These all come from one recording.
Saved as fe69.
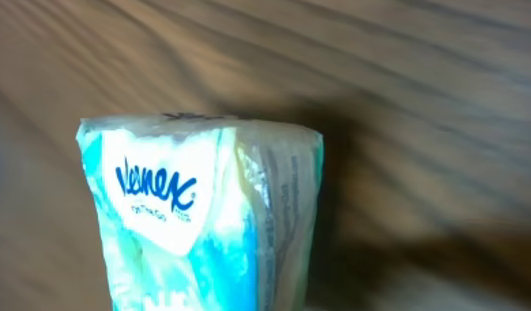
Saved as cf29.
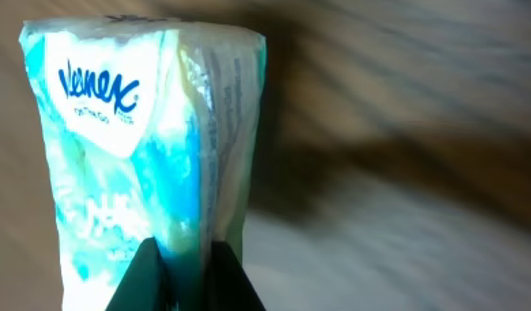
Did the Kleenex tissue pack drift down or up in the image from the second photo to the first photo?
down

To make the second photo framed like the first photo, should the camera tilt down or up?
up

